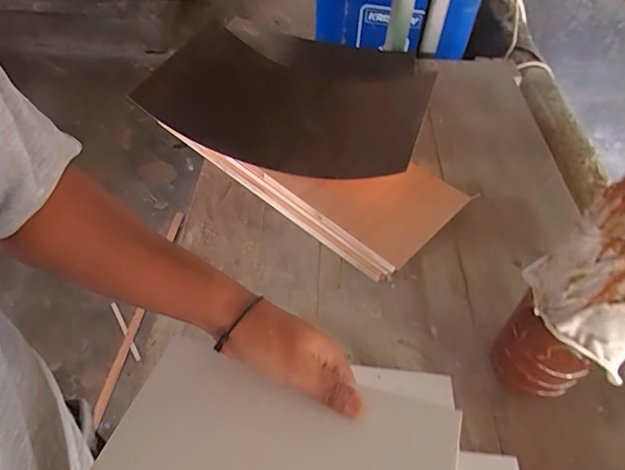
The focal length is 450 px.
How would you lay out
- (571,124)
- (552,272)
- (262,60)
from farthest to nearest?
(571,124)
(262,60)
(552,272)

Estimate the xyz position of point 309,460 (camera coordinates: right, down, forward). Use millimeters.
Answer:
(-2, 173, 343)

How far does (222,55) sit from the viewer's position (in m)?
0.732

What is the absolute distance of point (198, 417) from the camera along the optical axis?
1.172 ft

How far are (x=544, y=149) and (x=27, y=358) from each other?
81.2 centimetres

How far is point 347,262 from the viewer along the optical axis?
2.029 ft

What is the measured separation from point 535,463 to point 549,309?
0.181 metres

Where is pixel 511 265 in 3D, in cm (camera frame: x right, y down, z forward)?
(27.8, 4.3, 62.3)

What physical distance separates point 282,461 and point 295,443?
16mm

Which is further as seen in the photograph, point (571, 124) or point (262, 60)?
point (571, 124)

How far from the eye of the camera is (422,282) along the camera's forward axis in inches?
24.04

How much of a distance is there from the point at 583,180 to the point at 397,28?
0.635m

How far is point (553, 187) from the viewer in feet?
2.388

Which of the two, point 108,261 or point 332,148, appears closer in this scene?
point 108,261

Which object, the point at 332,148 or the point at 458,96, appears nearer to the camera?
the point at 332,148

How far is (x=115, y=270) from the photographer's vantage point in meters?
0.348

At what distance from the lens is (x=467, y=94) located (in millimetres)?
934

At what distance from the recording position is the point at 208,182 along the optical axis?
0.698 m

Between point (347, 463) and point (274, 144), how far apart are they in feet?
1.480

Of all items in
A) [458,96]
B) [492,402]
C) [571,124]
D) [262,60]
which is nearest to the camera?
[492,402]

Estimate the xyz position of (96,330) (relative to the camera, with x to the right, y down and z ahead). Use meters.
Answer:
(-0.663, 0.291, 1.369)

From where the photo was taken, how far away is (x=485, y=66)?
1.002 m

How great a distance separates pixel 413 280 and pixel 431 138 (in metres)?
0.335
